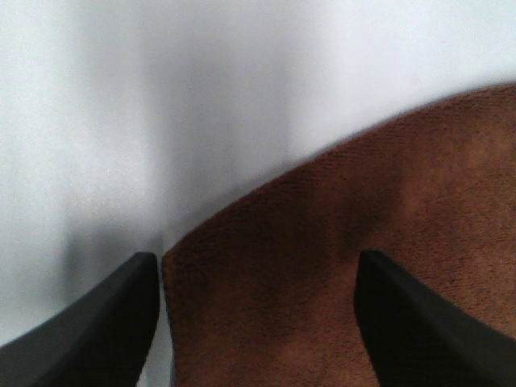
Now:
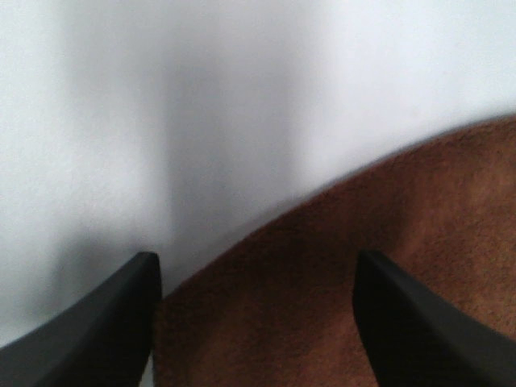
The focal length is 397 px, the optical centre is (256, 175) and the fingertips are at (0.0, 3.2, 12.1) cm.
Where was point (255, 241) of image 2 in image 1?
[260, 193]
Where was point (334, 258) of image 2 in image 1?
[337, 213]
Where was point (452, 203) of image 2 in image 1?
[452, 164]
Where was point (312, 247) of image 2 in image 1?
[316, 201]
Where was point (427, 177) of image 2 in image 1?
[427, 138]
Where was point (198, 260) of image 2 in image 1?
[205, 210]
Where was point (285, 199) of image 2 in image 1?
[290, 156]
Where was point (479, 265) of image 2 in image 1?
[478, 224]
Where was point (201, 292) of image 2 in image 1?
[207, 236]
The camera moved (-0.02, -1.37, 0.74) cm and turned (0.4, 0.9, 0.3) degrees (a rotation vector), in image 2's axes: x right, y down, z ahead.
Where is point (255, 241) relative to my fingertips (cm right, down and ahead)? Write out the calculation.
Same point in image 1: (260, 193)
Lens distortion: small
With the camera's turn undone = (260, 193) rotated by (-0.4, -0.9, -0.3) degrees = (254, 196)
Shift in y = 196 - 241 = -45 px
Pixels from centre = 196 - 175 = 21 px
Depth = (focal length * move down - pixels from centre * move ahead) / shift = (397 * (-1.37) - 21 * 0.74) / (-45) = (-543.89 - 15.54) / (-45) = -559.43 / (-45) = 12.4 cm
Right of the camera = (x - centre x) * depth / focal length = (255 - 256) * 12.4 / 397 = 0.0 cm
Down from the camera = (y - centre y) * depth / focal length = (241 - 175) * 12.4 / 397 = 2.1 cm
From the fingertips = (right, down, depth) - fingertips = (0.0, 2.1, 12.4) - (0.0, 3.2, 12.1) = (0.0, -1.1, 0.3) cm
If I closed now, would that point be between the fingertips? maybe
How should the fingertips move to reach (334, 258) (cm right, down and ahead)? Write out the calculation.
Same point in image 1: (337, 213)
Lens distortion: small
With the camera's turn undone = (337, 213) rotated by (-0.4, -0.9, -0.3) degrees = (331, 215)
Shift in y = 215 - 258 = -43 px
Pixels from centre = 215 - 175 = 40 px
Depth = (focal length * move down - pixels from centre * move ahead) / shift = (397 * (-1.37) - 40 * 0.74) / (-43) = (-543.89 - 29.6) / (-43) = -573.49 / (-43) = 13.3 cm
Right of the camera = (x - centre x) * depth / focal length = (334 - 256) * 13.3 / 397 = 2.6 cm
Down from the camera = (y - centre y) * depth / focal length = (258 - 175) * 13.3 / 397 = 2.8 cm
From the fingertips = (right, down, depth) - fingertips = (2.6, 2.8, 13.3) - (0.0, 3.2, 12.1) = (2.6, -0.4, 1.2) cm
If I closed now, would that point be between the fingertips? maybe
